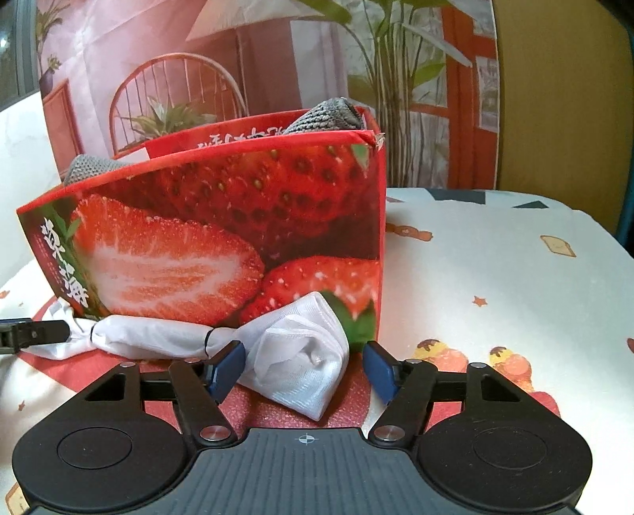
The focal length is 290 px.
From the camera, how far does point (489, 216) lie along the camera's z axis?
1.121 ft

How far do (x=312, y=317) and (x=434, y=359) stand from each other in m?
0.09

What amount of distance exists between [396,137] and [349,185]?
0.50 meters

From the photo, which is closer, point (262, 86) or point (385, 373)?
point (385, 373)

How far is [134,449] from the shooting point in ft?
0.15

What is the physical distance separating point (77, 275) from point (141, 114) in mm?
612

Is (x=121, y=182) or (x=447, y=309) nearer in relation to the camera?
(x=121, y=182)

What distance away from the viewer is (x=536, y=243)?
0.897ft

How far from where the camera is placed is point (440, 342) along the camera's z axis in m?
0.19

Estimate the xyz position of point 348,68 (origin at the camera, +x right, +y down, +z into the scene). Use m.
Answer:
(0.085, -0.409, 0.472)

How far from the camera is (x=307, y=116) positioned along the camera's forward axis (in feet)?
0.55

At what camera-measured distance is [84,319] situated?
242mm

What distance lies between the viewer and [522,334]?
178 mm

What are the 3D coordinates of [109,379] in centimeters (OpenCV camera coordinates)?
(-6.0, 3.1, 7.3)

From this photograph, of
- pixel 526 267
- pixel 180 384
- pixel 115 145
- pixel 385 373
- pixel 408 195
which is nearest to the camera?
pixel 180 384

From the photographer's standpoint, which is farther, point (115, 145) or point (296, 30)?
point (115, 145)

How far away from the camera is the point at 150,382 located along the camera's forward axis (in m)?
0.08

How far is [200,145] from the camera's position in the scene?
0.36 meters

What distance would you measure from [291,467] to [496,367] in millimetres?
175

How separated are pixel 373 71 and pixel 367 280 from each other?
1.695ft

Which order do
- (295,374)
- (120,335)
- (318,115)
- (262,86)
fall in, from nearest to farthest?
(295,374) < (318,115) < (120,335) < (262,86)

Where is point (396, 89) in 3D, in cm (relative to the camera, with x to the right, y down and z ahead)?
(17.7, -36.7, 47.6)

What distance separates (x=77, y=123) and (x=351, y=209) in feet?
3.24
